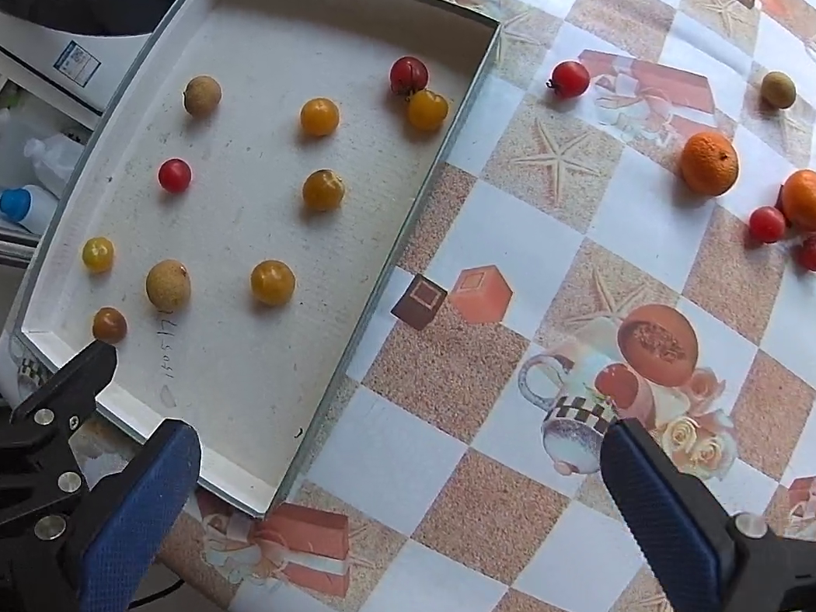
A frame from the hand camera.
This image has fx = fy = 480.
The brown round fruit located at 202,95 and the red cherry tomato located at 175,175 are 51 millimetres apart.
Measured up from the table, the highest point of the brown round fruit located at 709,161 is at 30 millimetres.
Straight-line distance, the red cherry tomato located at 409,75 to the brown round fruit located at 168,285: 174 millimetres.
